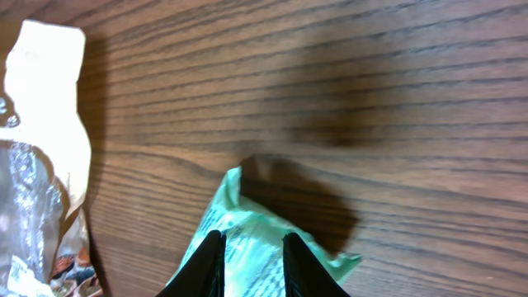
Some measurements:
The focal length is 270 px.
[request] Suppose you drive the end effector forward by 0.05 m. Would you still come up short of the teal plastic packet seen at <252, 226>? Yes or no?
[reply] no
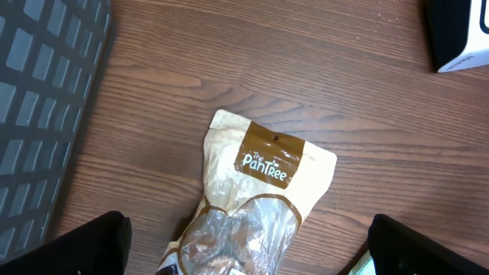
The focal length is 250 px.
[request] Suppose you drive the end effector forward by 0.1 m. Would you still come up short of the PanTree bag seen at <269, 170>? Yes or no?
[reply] yes
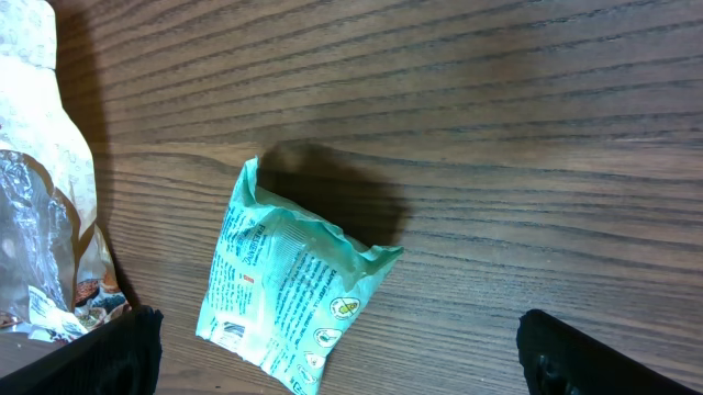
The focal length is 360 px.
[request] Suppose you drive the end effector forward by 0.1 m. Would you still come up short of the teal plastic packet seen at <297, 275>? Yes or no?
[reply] no
